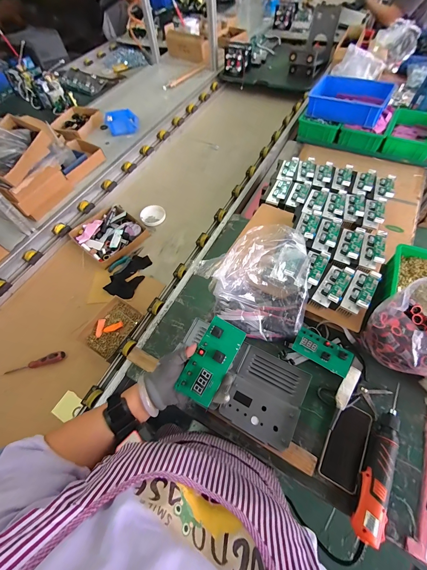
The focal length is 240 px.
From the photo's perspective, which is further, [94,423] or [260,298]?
[260,298]

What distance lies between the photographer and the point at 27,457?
296 mm

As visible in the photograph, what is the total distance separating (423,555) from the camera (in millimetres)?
445

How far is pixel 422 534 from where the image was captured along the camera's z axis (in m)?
0.46

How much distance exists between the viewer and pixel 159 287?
85.2cm

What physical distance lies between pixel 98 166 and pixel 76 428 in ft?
3.49

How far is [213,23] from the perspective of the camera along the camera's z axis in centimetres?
135.1

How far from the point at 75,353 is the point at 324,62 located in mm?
1939

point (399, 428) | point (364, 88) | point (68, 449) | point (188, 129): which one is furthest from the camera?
point (188, 129)

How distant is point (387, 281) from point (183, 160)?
1.02 meters

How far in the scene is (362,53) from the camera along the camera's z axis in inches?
43.20

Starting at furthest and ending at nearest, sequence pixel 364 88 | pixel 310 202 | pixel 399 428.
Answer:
1. pixel 364 88
2. pixel 310 202
3. pixel 399 428

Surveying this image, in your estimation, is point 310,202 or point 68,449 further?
point 310,202

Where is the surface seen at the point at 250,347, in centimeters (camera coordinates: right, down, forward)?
(9.0, 14.9, 59.0)

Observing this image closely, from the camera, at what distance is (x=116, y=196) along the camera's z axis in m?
1.07

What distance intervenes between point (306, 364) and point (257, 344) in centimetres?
13.0

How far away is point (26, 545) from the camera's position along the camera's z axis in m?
0.17

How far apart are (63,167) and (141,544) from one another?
119.6 centimetres

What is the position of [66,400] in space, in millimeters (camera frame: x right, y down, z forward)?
(-406, 319, 676)

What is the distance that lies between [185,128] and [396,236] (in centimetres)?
113.6

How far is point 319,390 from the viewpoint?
578mm

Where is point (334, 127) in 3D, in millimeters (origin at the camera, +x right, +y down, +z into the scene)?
(515, -669, 1044)

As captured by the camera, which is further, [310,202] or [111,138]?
[111,138]
